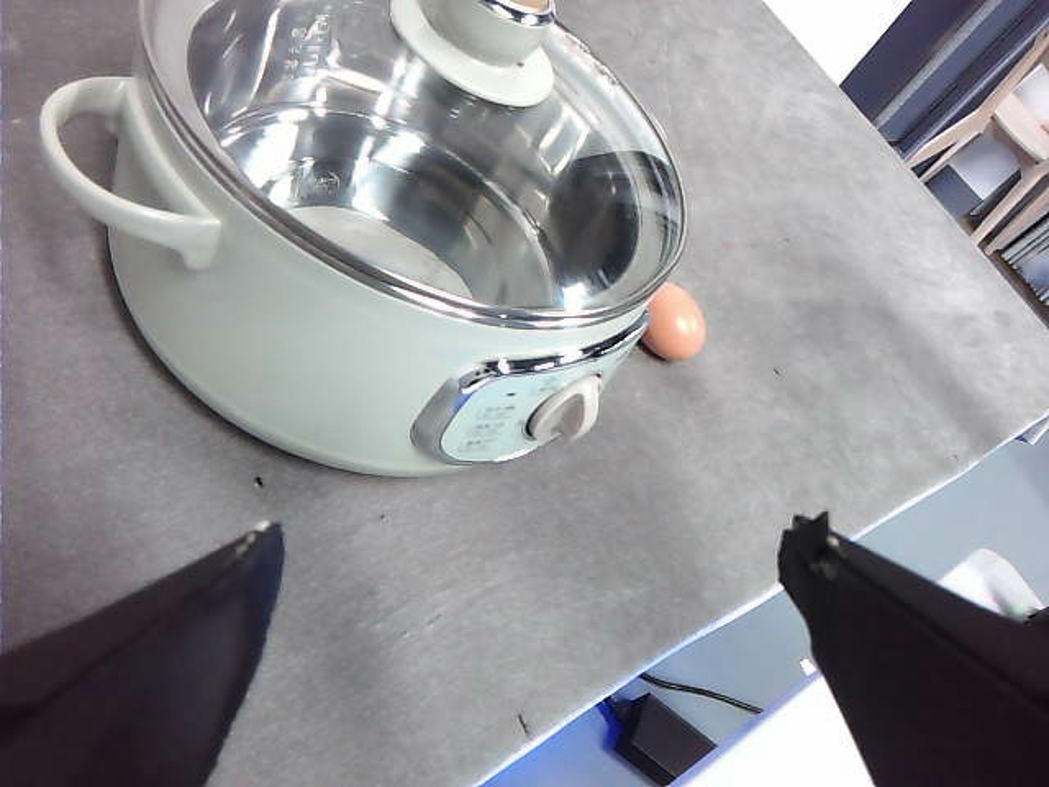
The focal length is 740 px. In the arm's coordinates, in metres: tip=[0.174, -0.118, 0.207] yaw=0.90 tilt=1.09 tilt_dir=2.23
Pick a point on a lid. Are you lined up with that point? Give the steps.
Lid: pixel (428, 148)
Where the gripper would land, going straight down: (300, 783)
Offset right in the image ≈ -0.006 m, after correcting for the viewing angle (in raw pixels, the point is right of the landing spot)
Offset up in the image ≈ 0.295 m
Image right, in the arm's axes = (cos(yaw), sin(yaw)) = (cos(0.90), sin(0.90)) = (0.622, 0.783)
Image up, in the arm's axes = (-sin(yaw), cos(yaw)) = (-0.783, 0.622)
Move = offset right · image right + offset up · image up = -0.006 · (0.622, 0.783) + 0.295 · (-0.783, 0.622) = (-0.235, 0.179) m
New position = tip + move = (0.174, -0.118) + (-0.235, 0.179) = (-0.061, 0.061) m
Distance to move = √((-0.235)² + 0.179²) = 0.295 m
Lined up (within 0.02 m)? 0.295 ≥ 0.02, so no
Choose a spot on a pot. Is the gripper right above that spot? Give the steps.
Pot: pixel (330, 328)
Where the gripper would land, going straight down: (300, 783)
Offset right in the image ≈ -0.036 m, after correcting for the viewing angle (in raw pixels, the point is right of the landing spot)
Offset up in the image ≈ 0.119 m
Image right, in the arm's axes = (cos(yaw), sin(yaw)) = (cos(0.90), sin(0.90)) = (0.622, 0.783)
Image up, in the arm's axes = (-sin(yaw), cos(yaw)) = (-0.783, 0.622)
Move = offset right · image right + offset up · image up = -0.036 · (0.622, 0.783) + 0.119 · (-0.783, 0.622) = (-0.116, 0.046) m
New position = tip + move = (0.174, -0.118) + (-0.116, 0.046) = (0.058, -0.072) m
Distance to move = √((-0.116)² + 0.046²) = 0.125 m
Lined up (within 0.02 m)? 0.125 ≥ 0.02, so no
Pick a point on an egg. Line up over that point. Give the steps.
Egg: pixel (672, 322)
Where the gripper would land, going straight down: (300, 783)
Offset right in the image ≈ 0.185 m
Offset up in the image ≈ 0.291 m
Image right, in the arm's axes = (cos(yaw), sin(yaw)) = (cos(0.90), sin(0.90)) = (0.622, 0.783)
Image up, in the arm's axes = (-sin(yaw), cos(yaw)) = (-0.783, 0.622)
Move = offset right · image right + offset up · image up = 0.185 · (0.622, 0.783) + 0.291 · (-0.783, 0.622) = (-0.113, 0.326) m
New position = tip + move = (0.174, -0.118) + (-0.113, 0.326) = (0.061, 0.208) m
Distance to move = √((-0.113)² + 0.326²) = 0.345 m
Lined up before moving (within 0.02 m)? 0.345 ≥ 0.02, so no
